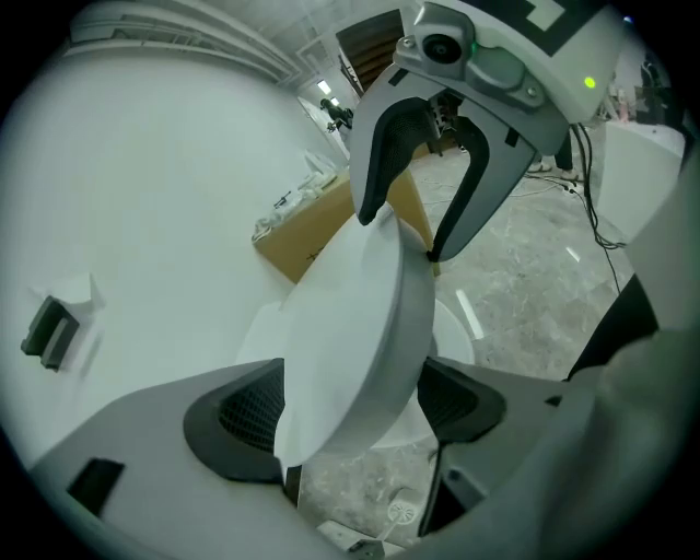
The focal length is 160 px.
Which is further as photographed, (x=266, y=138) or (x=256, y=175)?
(x=266, y=138)

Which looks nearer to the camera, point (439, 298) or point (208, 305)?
point (208, 305)

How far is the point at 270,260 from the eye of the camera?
89.1 cm

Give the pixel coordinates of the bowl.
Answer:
[356,328]

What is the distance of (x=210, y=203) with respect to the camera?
0.630 metres

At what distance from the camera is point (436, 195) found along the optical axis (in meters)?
1.405

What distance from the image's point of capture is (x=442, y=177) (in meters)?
1.587

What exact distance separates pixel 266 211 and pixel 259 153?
2.017 ft

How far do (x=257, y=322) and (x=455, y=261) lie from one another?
1038mm

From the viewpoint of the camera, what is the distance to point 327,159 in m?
2.003

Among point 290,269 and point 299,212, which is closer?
point 299,212

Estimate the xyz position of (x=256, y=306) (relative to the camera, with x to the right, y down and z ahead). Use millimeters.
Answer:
(-448, 133, 718)

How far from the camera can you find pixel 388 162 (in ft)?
0.314

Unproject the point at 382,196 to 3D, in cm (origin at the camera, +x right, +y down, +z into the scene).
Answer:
(2.2, -5.8, 10.9)

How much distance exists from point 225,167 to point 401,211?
1.043m

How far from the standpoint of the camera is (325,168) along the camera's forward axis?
182.0 cm

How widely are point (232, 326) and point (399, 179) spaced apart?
87.2cm

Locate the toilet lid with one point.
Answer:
[356, 306]

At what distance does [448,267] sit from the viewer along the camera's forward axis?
0.866m
